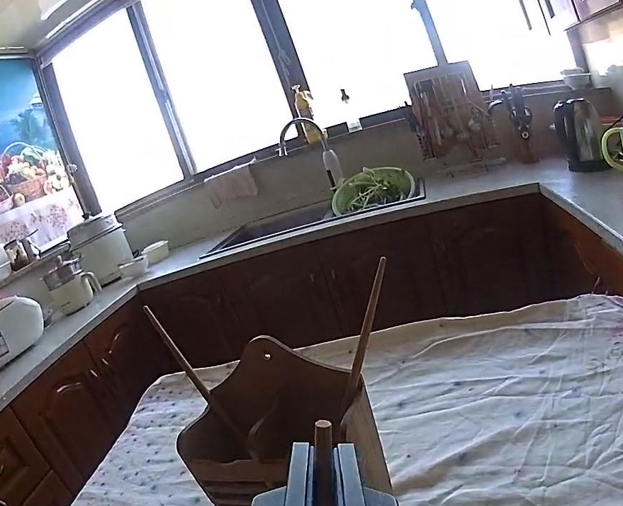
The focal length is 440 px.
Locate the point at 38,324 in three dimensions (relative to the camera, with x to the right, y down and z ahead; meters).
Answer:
(-0.923, 0.198, 1.255)

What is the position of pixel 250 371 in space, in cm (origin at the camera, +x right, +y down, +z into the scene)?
(-5.0, 9.6, 34.3)

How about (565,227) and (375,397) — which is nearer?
(375,397)

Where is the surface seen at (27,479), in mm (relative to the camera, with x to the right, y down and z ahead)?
(-776, 559, 869)

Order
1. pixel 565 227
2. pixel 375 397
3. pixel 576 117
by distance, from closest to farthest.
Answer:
pixel 375 397, pixel 565 227, pixel 576 117

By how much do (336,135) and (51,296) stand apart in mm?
1321

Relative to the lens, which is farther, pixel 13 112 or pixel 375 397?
pixel 13 112

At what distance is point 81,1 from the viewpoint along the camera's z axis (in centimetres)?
187.2

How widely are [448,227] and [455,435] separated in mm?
919

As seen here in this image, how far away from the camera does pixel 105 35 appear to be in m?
2.022

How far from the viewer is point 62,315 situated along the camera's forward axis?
1511mm

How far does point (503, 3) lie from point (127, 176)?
6.808ft

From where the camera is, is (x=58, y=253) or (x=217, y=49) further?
(x=217, y=49)

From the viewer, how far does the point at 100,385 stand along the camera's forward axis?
4.091 ft

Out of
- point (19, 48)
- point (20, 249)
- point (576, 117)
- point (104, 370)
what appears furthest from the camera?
point (19, 48)

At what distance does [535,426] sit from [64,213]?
7.830ft

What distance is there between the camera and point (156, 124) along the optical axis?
2136 millimetres

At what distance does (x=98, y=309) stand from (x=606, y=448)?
4.917 ft

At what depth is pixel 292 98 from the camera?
75.66 inches

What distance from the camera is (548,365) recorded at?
0.453m

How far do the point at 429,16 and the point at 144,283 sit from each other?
1631 millimetres

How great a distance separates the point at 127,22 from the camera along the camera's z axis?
197.8 cm

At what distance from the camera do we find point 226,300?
1.485m
